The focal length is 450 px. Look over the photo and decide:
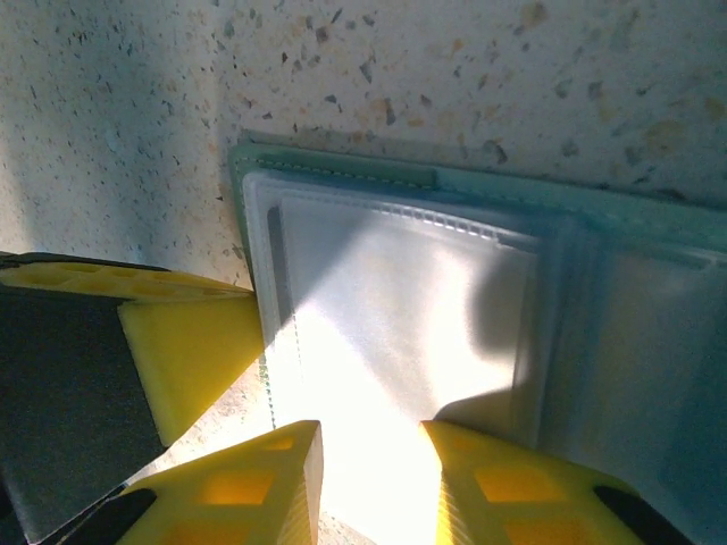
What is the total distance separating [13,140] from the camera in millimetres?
227

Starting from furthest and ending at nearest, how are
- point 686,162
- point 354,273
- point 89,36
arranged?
point 89,36
point 354,273
point 686,162

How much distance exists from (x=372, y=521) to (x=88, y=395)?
0.082 meters

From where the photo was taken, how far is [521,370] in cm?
7.9

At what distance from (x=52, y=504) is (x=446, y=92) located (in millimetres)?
115

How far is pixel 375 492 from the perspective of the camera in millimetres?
119

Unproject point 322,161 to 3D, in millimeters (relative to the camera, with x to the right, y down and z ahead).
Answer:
(-9, -25, 97)

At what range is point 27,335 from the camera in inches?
3.48

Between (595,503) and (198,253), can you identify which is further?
(198,253)

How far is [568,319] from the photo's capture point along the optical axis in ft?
0.240

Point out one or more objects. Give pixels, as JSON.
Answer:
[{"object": "clear plastic sleeves", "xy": [398, 318]}]

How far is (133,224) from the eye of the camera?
17.1 centimetres

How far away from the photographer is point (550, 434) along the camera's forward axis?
3.26 inches

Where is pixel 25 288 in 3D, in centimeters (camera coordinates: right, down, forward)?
(-7.1, 0.2, 9.2)

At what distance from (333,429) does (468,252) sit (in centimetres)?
6.8

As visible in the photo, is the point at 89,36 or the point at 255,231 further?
the point at 89,36

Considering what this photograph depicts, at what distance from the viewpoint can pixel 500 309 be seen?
0.076m
